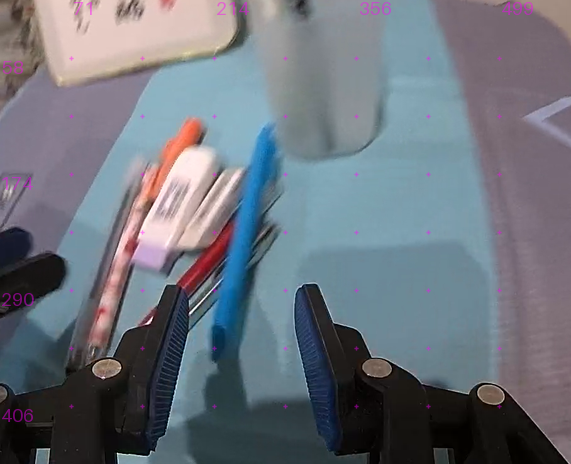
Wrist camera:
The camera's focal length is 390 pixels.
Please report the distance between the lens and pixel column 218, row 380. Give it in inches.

Looks like 6.5 inches.

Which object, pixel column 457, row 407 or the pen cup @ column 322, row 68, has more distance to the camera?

It would be the pen cup @ column 322, row 68.

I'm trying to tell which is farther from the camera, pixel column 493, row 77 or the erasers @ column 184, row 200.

Looks like pixel column 493, row 77.

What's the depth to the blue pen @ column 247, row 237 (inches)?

Approximately 7.3 inches.

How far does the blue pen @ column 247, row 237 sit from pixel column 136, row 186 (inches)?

approx 3.7 inches

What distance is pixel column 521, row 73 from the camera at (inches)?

About 10.4 inches from the camera.

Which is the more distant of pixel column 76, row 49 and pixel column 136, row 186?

That would be pixel column 76, row 49.

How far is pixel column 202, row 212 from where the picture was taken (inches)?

That's 8.0 inches.

